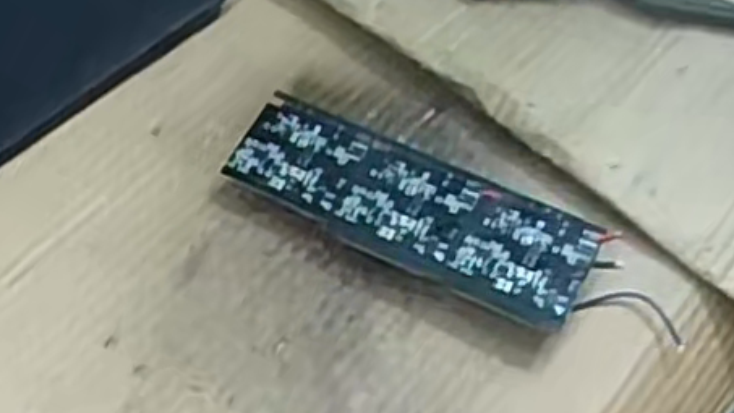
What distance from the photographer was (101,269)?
44.3cm

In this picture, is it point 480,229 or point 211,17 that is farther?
point 211,17

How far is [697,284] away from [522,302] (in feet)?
0.25

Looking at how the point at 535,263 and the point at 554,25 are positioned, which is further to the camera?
the point at 554,25

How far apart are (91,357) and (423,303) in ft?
0.43

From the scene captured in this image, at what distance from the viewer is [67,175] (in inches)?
18.17

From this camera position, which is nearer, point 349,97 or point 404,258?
point 404,258

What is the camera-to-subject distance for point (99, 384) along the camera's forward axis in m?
0.42

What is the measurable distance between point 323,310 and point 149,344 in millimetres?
68

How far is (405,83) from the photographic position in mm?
484

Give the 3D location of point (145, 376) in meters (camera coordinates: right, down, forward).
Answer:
(-0.085, 0.065, 0.417)

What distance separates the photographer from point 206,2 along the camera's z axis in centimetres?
49.0

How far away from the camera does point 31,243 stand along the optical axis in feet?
1.47

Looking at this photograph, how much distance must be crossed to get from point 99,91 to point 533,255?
0.21m

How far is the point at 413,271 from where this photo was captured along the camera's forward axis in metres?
0.42

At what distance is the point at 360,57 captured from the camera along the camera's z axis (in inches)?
19.39

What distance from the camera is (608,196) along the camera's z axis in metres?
0.45

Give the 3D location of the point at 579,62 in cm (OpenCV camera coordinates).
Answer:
(9.5, -6.4, 47.2)

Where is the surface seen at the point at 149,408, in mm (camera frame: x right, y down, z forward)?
(-81, 76, 411)

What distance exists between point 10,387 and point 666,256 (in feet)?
0.86

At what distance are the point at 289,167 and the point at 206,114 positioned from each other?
54 millimetres
